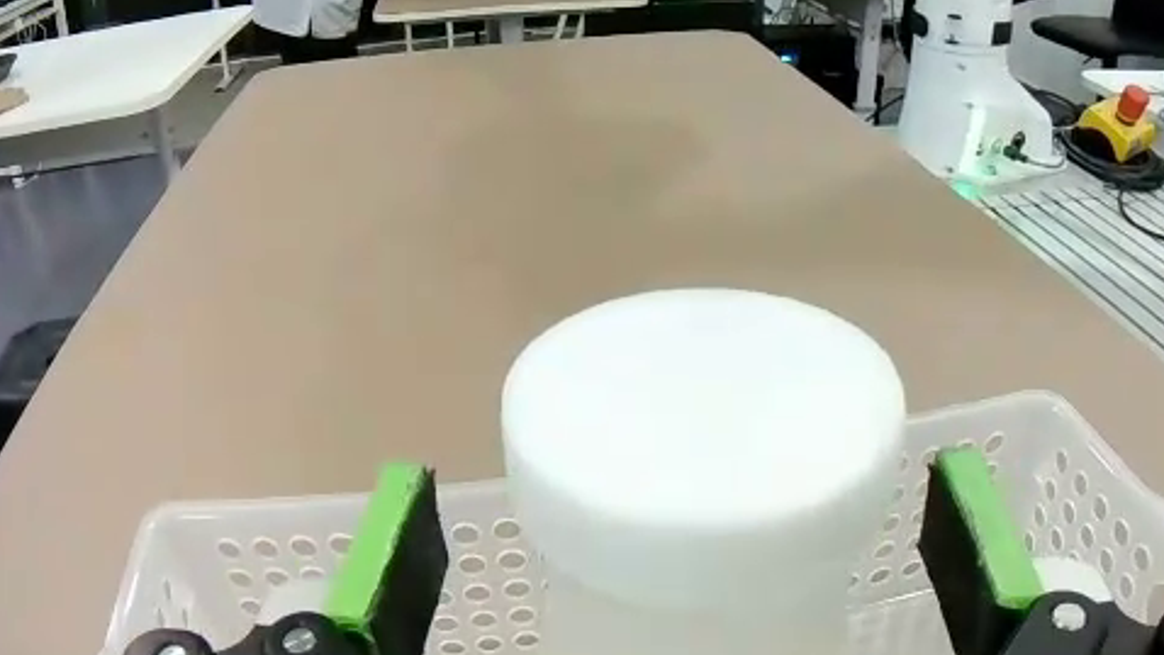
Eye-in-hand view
**how far away is the basket at column 205, row 566 from the white cap at column 702, row 439
Roughly is fine. Say it as you would aloud.**
one hundred ninety-seven millimetres

**What's the white cap's width? Roughly is fine. Say it as you would aloud.**
forty-seven millimetres

